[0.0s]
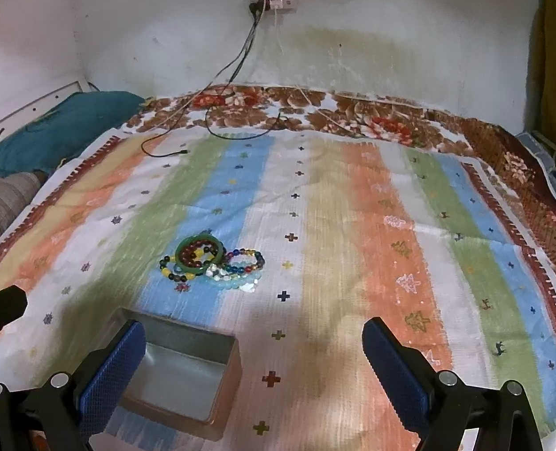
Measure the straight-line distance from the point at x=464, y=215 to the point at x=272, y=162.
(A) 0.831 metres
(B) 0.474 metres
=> B
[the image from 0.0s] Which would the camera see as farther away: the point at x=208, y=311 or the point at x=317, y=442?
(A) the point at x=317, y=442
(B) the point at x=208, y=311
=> B
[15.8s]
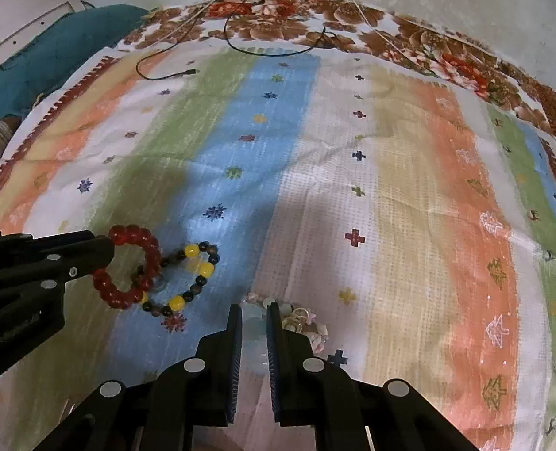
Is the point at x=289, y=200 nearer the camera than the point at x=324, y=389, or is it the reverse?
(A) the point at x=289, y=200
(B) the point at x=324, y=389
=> B
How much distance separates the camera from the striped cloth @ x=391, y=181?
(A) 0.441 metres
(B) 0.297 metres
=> B
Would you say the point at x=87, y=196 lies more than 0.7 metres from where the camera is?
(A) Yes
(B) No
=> B
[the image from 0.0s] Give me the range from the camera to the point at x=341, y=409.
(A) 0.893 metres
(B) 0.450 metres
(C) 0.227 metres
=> C
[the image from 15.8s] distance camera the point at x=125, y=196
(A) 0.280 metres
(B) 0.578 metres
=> A
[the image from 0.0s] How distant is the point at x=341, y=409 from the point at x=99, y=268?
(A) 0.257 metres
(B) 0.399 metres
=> B
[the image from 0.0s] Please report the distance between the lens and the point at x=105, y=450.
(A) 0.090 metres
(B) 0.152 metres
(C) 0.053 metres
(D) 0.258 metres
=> B
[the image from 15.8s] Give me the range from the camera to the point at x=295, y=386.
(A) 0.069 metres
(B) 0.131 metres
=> A
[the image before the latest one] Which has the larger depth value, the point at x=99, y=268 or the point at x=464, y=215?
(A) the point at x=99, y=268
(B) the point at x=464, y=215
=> B
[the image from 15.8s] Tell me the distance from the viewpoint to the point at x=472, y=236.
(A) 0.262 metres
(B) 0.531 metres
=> A
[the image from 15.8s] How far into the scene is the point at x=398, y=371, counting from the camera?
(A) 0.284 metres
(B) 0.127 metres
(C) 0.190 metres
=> C
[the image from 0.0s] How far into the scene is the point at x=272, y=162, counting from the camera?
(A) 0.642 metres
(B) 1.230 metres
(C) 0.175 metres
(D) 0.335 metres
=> A
